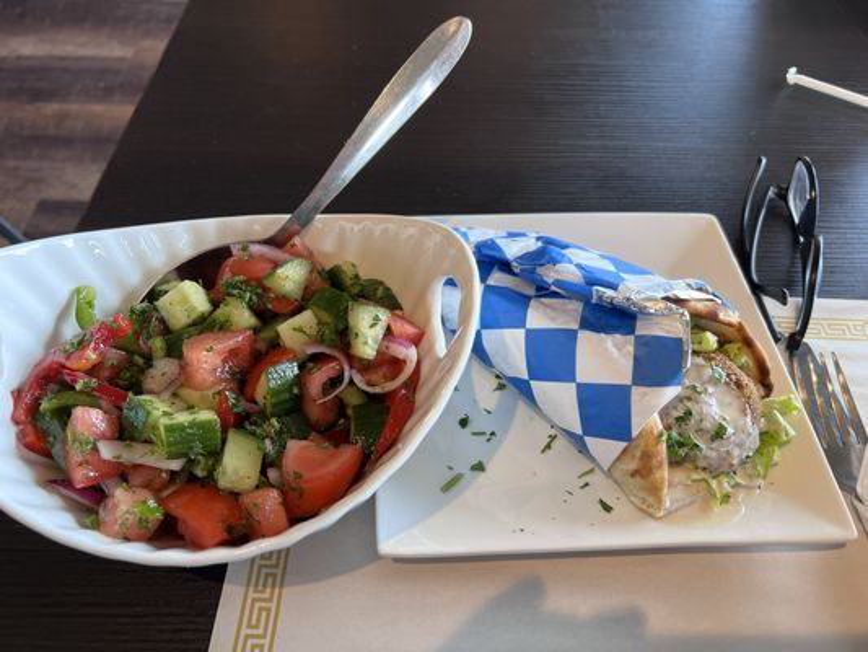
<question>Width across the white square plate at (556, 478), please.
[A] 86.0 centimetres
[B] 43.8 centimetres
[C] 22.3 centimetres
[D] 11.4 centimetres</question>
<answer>C</answer>
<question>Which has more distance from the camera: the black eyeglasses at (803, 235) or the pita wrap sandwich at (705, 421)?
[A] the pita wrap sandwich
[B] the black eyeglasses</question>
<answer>B</answer>
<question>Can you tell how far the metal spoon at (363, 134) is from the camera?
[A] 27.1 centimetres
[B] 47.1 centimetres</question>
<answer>B</answer>
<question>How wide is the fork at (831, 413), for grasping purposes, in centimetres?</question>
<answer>2.6 centimetres.</answer>
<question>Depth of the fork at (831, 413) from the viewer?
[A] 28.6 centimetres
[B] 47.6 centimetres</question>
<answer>B</answer>
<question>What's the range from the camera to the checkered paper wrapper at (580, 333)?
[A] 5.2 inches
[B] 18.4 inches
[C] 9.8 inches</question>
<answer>B</answer>
